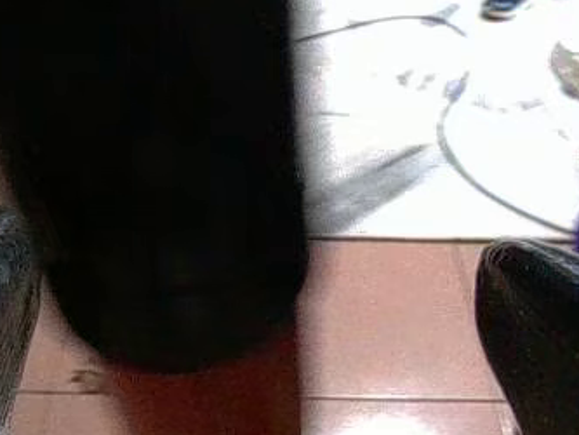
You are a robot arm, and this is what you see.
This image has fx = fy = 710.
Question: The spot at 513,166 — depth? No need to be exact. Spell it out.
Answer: One hundred twenty-four centimetres.

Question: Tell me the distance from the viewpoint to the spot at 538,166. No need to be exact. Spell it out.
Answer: One hundred twenty-four centimetres.

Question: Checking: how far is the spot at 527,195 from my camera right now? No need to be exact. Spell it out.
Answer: One hundred nineteen centimetres.

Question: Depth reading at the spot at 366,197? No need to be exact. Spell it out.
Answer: One hundred seventeen centimetres.

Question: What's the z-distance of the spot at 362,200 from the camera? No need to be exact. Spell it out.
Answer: One hundred sixteen centimetres.

